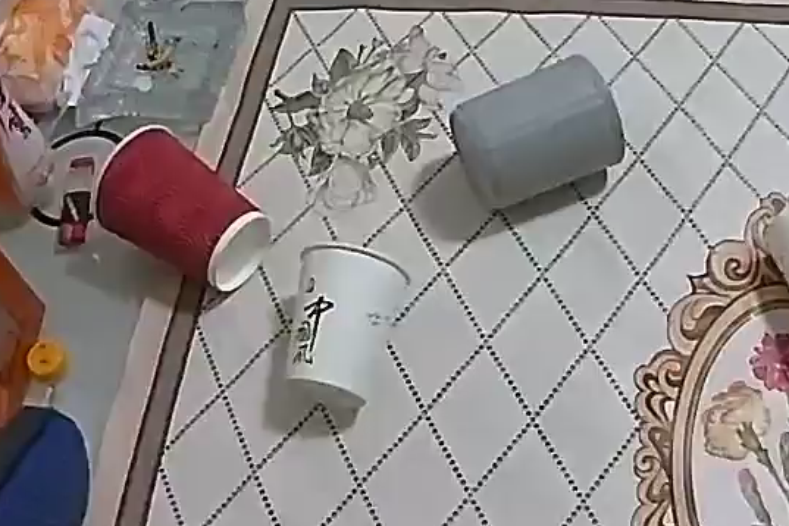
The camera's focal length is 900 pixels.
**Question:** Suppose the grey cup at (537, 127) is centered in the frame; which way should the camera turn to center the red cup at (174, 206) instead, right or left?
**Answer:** left

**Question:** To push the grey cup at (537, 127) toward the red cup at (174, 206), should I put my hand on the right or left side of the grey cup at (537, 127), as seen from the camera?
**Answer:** right

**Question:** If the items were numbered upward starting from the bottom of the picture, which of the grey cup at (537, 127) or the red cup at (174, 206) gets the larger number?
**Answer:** the grey cup

